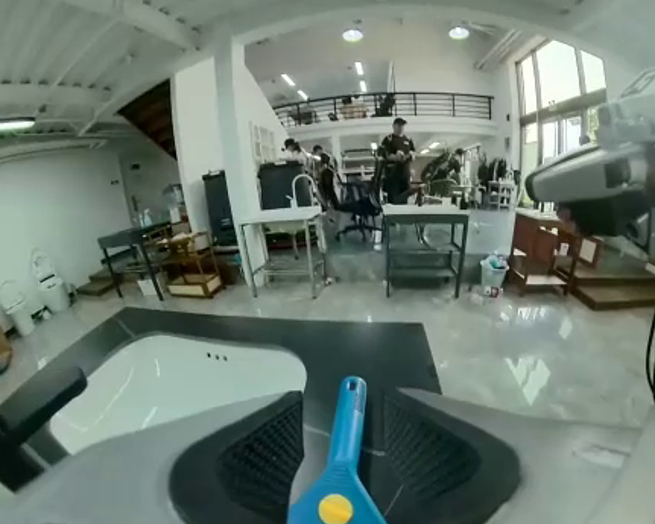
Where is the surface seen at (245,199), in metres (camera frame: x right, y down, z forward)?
(-0.850, -0.654, 2.308)

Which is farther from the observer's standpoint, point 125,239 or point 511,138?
point 511,138

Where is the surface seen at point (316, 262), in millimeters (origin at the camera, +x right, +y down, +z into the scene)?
(-116, -2, 2513)

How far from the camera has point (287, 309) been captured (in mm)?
2086

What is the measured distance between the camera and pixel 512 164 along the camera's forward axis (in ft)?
18.82

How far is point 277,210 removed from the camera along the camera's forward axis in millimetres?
2463

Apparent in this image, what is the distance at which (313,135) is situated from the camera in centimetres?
751.1

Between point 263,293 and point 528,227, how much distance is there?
2751mm

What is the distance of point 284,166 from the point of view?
101.20 inches

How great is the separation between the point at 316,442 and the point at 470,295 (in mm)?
2268

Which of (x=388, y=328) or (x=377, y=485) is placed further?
(x=388, y=328)

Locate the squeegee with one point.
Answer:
(341, 491)

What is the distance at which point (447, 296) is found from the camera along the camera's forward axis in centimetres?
203.3

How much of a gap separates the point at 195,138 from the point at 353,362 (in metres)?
3.43

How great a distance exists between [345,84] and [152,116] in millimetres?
5987

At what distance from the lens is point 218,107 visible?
2.03m

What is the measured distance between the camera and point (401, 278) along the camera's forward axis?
97.10 inches

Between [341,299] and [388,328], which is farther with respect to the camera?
[341,299]
